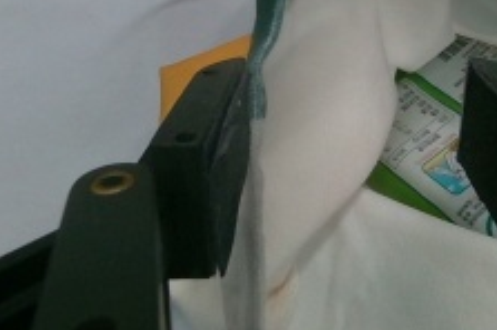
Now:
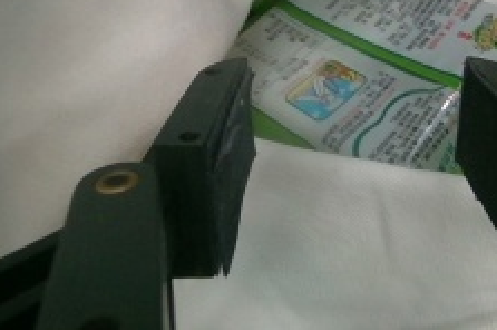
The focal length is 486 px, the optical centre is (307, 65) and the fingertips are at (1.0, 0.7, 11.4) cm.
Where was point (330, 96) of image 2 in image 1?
[463, 173]
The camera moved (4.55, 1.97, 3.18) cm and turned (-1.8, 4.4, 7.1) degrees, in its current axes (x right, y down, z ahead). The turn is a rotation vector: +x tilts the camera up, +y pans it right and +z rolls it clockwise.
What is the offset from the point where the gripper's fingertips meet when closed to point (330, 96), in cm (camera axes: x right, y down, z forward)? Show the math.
In image 1: (463, 173)
Lens distortion: small
Corrected for the turn = (463, 173) rotated by (1.8, -4.4, -7.1) degrees = (433, 138)
Shift in x = 433 − 330 = 103 px
Pixels from centre = 433 − 307 = 126 px
Depth = (focal length × move right − pixels from centre × move ahead) ÷ shift = (486 × 4.55 − 126 × 3.18) ÷ 103 = (2211.3 − 400.68) ÷ 103 = 1810.62 ÷ 103 = 17.6 cm
Right of the camera = (x − centre x) × depth ÷ focal length = (330 − 307) × 17.6 ÷ 486 = 0.8 cm
Down from the camera = (y − centre y) × depth ÷ focal length = (96 − 65) × 17.6 ÷ 486 = 1.1 cm
Offset = (right, down, depth) − fingertips = (0.8, 1.1, 17.6) − (1.0, 0.7, 11.4) = (-0.2, 0.4, 6.2) cm
Between the fingers? no
